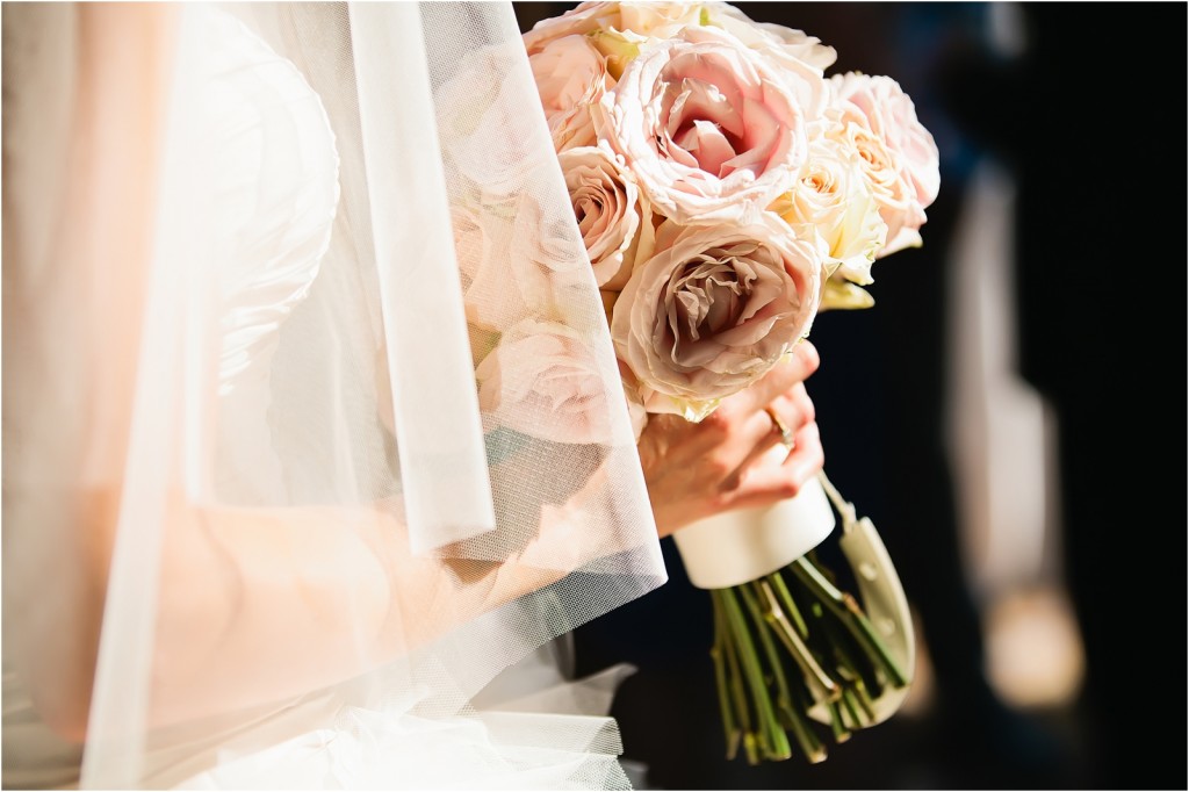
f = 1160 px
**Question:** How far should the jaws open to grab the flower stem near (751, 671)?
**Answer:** 0.7cm

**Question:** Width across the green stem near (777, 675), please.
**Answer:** 0.6cm

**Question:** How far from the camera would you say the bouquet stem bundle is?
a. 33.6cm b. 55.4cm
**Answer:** b

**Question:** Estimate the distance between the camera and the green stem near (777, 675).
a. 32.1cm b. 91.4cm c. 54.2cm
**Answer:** c

